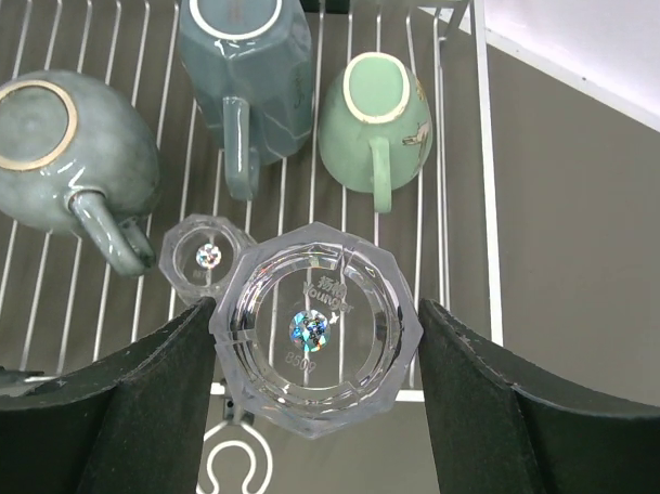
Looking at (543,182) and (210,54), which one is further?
(543,182)

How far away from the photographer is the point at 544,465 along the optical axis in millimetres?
60

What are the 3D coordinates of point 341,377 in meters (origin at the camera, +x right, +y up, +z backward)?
(0.004, -0.041, -0.132)

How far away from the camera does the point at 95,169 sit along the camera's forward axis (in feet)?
0.751

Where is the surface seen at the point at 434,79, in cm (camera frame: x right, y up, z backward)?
(9.1, 14.7, -37.2)

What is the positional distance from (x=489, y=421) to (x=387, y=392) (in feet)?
0.167

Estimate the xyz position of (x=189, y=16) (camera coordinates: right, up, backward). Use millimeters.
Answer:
(-72, 117, -216)

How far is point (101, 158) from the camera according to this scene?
0.755ft

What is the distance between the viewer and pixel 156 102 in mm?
355

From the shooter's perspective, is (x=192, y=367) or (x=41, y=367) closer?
(x=192, y=367)

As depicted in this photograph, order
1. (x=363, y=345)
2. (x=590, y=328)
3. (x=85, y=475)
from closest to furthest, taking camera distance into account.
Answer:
(x=85, y=475) → (x=363, y=345) → (x=590, y=328)

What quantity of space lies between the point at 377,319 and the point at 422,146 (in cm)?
18.8

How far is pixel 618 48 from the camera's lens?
0.369 meters

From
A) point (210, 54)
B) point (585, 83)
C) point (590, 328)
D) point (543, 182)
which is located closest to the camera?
point (210, 54)

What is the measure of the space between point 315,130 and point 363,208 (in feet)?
0.247

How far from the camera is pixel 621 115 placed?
389 millimetres

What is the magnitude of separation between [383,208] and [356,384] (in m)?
0.166

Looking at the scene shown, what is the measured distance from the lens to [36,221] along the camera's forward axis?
23.6 centimetres

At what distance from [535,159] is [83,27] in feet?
1.310

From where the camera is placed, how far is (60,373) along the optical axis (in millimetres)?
318

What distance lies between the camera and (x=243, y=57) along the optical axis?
0.710 ft

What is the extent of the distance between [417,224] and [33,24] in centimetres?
35.6
